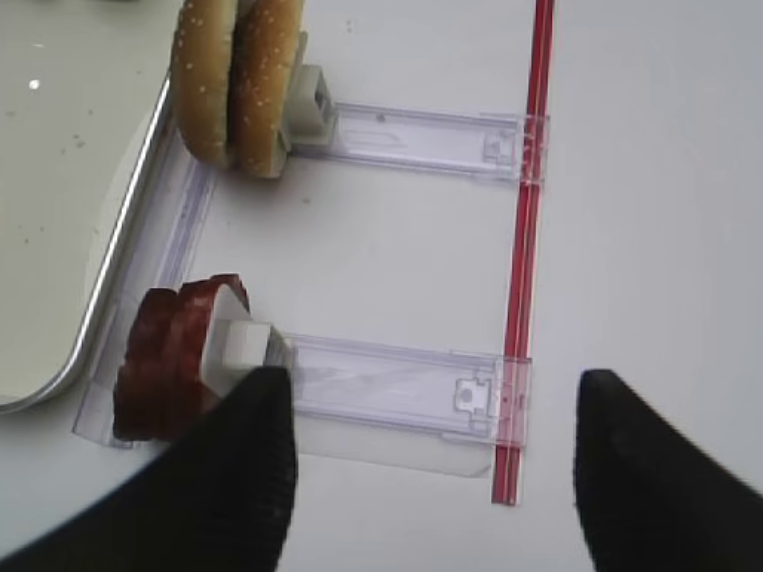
Side offset from my fingertips to the bun halves at (239, 54)? No need to be exact. Write numbers in words. left eighty-three millimetres
wrist view, how much up or down to line the jaws with the bun halves at (239, 54)? No need to be exact. Write numbers in words. up twenty-seven millimetres
How far left or right should I steer the arm to line up with the meat patties at (172, 357)? No need to be exact. Write numbers in words. left ninety-five millimetres
how far ahead along the gripper direction is the bun halves at (239, 54)
No need to be exact. Write numbers in words. two hundred twenty millimetres
